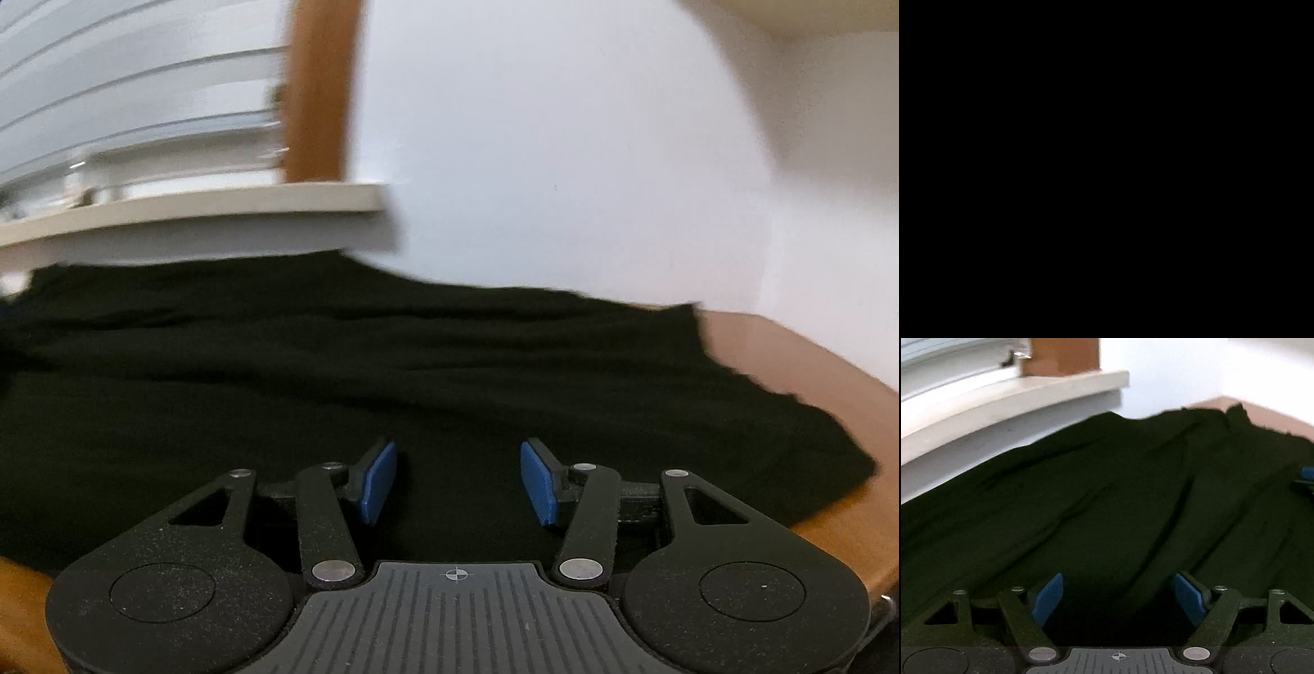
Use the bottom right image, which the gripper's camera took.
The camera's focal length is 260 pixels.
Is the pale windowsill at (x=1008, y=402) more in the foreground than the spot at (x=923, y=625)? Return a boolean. false
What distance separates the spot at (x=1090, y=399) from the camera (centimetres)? roughly 38.0 centimetres
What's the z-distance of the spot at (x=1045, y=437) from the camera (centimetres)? roughly 34.5 centimetres
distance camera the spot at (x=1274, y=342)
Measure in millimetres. roughly 554 millimetres
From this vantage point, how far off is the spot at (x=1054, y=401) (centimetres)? roughly 29.7 centimetres
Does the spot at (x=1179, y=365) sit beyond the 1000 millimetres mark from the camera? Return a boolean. false
